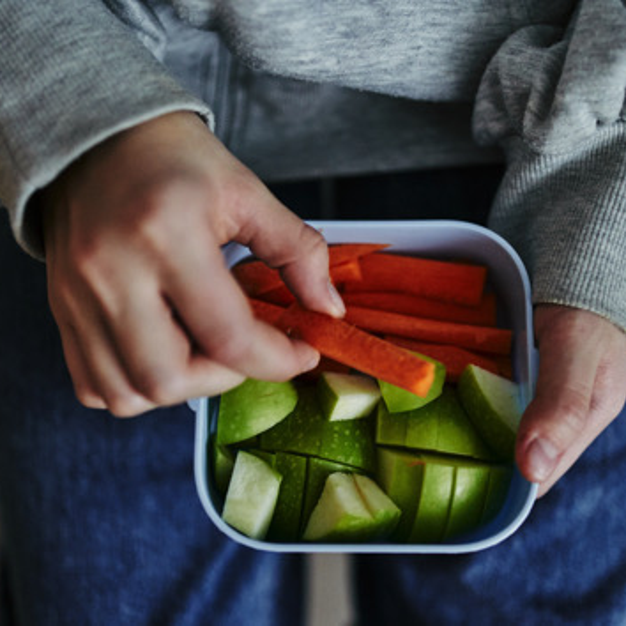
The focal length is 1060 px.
what is distance of the bundle of carrot sticks to the camera
(in millimetres) A rough figure will do.
Answer: Its depth is about 463mm.
what is distance of pixel <506, 4> to the camera
(in millimetres) A rough figure will do.
Answer: Its depth is about 444mm.
what is distance of the orange carrot stick seen at <432, 329> to the camera
(in millimetres) A rough figure will do.
Answer: Its depth is about 462mm.
what is distance of the carrot stick seen at <359, 349> to the camera
(in millimetres) A rough figure will do.
Answer: Its depth is about 421mm.
